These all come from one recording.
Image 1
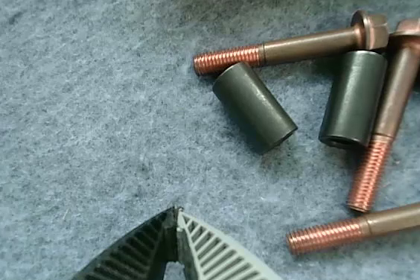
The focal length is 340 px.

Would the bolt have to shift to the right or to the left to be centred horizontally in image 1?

Left.

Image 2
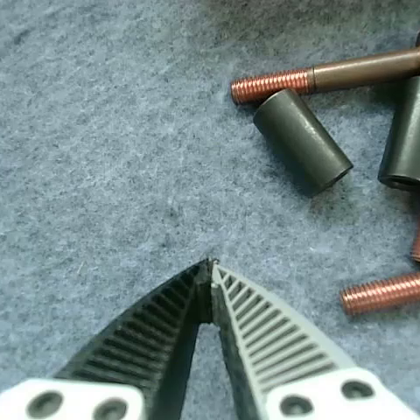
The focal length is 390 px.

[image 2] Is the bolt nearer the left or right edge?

Right.

